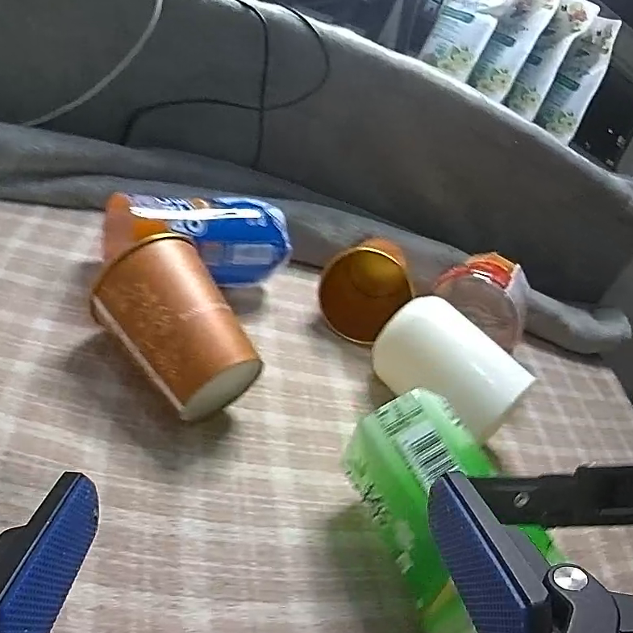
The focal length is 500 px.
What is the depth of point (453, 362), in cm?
29.1
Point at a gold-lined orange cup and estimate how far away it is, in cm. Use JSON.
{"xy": [154, 297], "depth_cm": 24.6}
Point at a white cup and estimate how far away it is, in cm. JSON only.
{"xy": [432, 348], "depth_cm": 29.9}
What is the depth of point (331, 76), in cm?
37.7
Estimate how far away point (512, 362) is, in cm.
28.8
